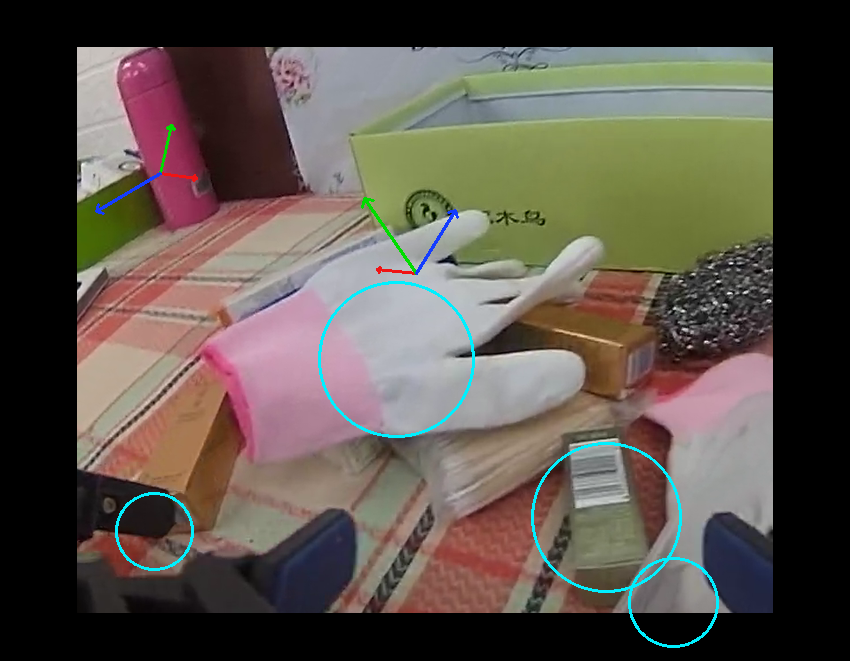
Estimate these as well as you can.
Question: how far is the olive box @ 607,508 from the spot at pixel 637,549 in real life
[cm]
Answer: 1.9 centimeters

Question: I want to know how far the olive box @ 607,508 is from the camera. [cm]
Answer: 19.4 centimeters

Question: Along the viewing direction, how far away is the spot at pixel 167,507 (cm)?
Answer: 21.5 centimeters

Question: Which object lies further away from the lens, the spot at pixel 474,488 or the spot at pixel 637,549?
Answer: the spot at pixel 474,488

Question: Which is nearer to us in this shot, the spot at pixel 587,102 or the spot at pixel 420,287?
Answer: the spot at pixel 420,287

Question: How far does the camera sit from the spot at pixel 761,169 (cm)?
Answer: 28.2 centimeters

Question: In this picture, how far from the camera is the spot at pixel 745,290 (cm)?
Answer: 26.0 centimeters

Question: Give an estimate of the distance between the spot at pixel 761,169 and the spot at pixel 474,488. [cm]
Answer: 20.4 centimeters

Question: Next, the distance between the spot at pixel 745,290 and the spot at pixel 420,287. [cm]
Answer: 14.3 centimeters

